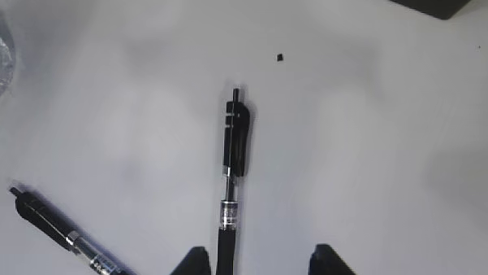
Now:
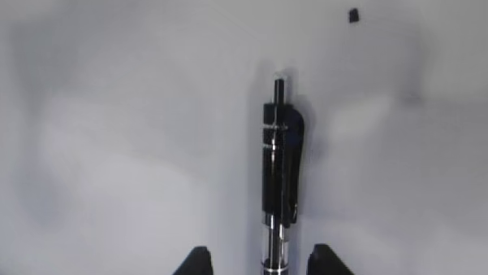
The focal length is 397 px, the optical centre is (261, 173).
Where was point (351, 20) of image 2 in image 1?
[278, 60]
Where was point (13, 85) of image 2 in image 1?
[87, 87]
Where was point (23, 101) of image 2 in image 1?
[91, 97]
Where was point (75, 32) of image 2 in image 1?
[127, 60]
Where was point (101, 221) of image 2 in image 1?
[126, 171]
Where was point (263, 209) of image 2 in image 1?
[223, 164]
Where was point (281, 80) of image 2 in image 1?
[237, 89]
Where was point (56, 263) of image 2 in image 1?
[94, 198]
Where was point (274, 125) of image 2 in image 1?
[232, 113]
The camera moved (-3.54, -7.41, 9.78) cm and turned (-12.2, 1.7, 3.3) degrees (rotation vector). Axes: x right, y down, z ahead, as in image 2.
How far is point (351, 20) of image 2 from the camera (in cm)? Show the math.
In image 1: (278, 60)
Lens distortion: small
Corrected for the turn = (278, 60) rotated by (12.2, -1.7, -3.3) degrees = (257, -39)
Disparity in x = 257 − 351 = -94 px
Pixels from centre = 257 − 261 = -4 px
Depth = (focal length × move right − pixels from centre × move ahead) / disparity = (397 × (-3.54) − (-4) × 9.78) / (-94) = (-1405.38 − (-39.12)) / (-94) = -1366.26 / (-94) = 14.5 cm
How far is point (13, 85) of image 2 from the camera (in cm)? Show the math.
In image 1: (87, 87)
Lens distortion: small
Corrected for the turn = (87, 87) rotated by (12.2, -1.7, -3.3) degrees = (52, 3)
Disparity in y = 3 − 85 = -82 px
Pixels from centre = 3 − 173 = -170 px
Depth = (focal length × move down − pixels from centre × move ahead) / disparity = (397 × (-7.41) − (-170) × 9.78) / (-82) = (-2941.77 − (-1662.6)) / (-82) = -1279.17 / (-82) = 15.6 cm
